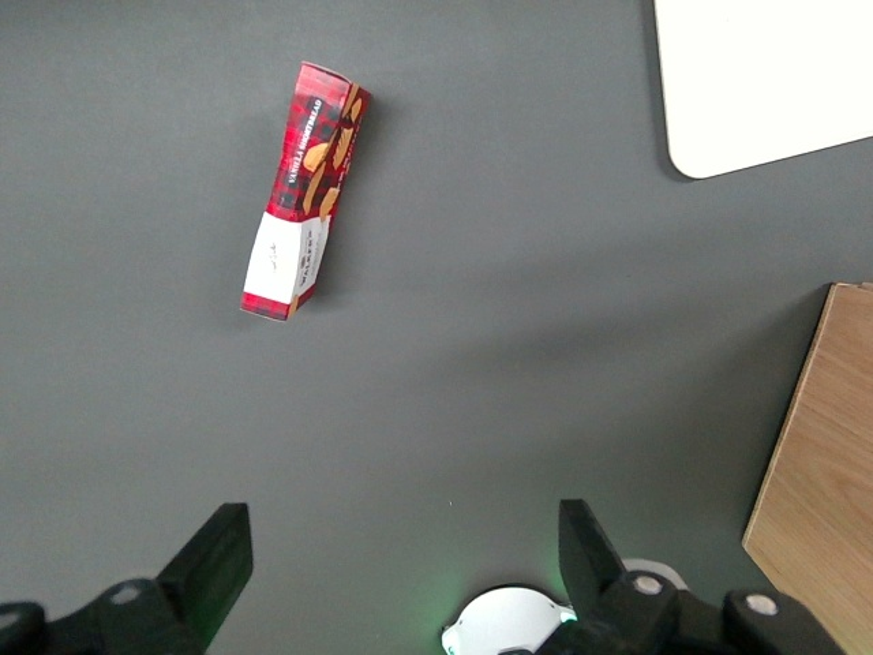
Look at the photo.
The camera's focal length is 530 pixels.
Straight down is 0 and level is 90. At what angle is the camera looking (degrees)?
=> 19
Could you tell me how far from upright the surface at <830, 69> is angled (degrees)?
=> 89
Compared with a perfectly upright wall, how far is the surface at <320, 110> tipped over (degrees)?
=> 71
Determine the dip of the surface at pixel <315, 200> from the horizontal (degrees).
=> 77
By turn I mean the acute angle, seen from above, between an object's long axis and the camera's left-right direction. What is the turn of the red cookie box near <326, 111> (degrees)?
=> 70
